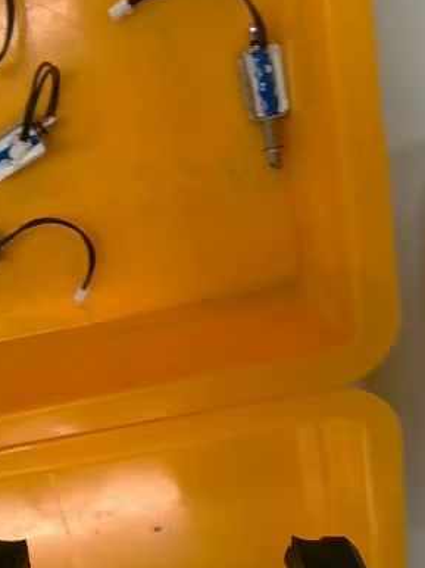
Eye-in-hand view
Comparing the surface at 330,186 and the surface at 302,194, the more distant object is the surface at 302,194.
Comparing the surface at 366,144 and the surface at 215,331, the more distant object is the surface at 215,331.
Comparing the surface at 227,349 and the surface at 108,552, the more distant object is the surface at 108,552.
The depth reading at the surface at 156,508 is 12.7 inches.
